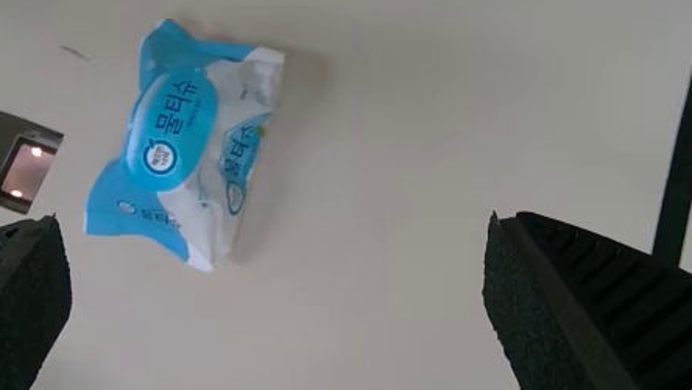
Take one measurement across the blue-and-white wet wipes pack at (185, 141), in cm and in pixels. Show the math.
Actual size ≈ 12.8 cm
Endpoints: (154, 239), (217, 43)
Apparent size = sqrt((217 - 154)^2 + (239 - 43)^2) = 206 px
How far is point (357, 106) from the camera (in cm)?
40.4
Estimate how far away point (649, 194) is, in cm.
38.5
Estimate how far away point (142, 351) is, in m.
0.371
